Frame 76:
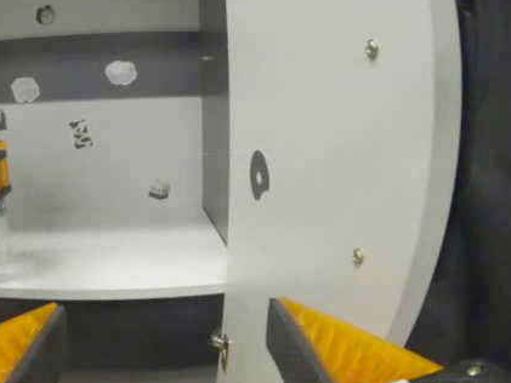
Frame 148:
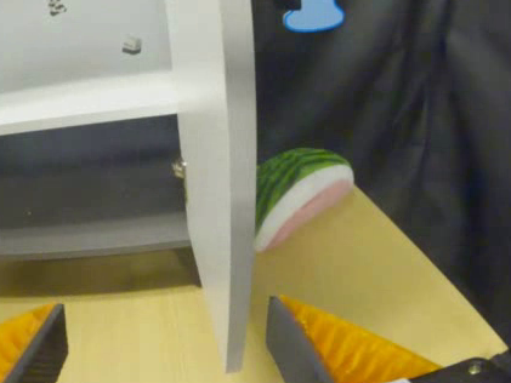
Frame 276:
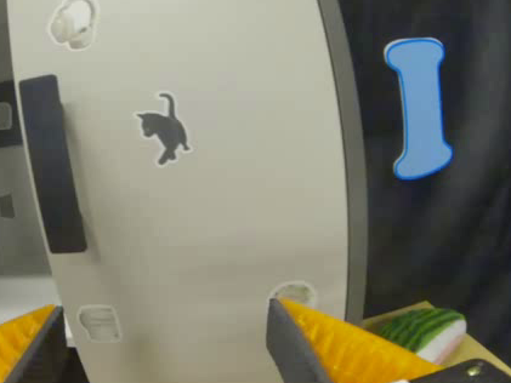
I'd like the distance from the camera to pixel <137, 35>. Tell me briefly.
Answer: Somewhere near 26.0 centimetres.
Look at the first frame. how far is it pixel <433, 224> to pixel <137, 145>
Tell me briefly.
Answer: Roughly 55.7 centimetres.
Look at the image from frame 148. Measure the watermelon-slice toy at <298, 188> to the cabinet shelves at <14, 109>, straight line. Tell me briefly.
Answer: Around 47.7 centimetres.
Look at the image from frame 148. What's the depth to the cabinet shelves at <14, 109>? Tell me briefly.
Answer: Somewhere near 43.1 centimetres.
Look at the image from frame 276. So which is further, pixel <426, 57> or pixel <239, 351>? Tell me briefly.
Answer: That's pixel <426, 57>.
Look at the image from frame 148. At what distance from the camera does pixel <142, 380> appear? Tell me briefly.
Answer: 45.7 centimetres from the camera.
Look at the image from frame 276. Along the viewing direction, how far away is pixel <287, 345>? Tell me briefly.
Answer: I'd estimate 13.7 centimetres.
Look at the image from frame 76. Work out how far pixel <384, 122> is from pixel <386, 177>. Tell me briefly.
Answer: Best guess: 2.6 centimetres.
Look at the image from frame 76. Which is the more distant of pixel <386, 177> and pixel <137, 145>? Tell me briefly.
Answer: Pixel <137, 145>, by depth.
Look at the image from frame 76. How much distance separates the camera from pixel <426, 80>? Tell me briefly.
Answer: Close to 12.8 centimetres.
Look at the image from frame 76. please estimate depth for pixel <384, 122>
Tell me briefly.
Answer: Roughly 15.9 centimetres.
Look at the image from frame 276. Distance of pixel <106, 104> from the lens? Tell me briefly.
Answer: I'd estimate 27.1 centimetres.
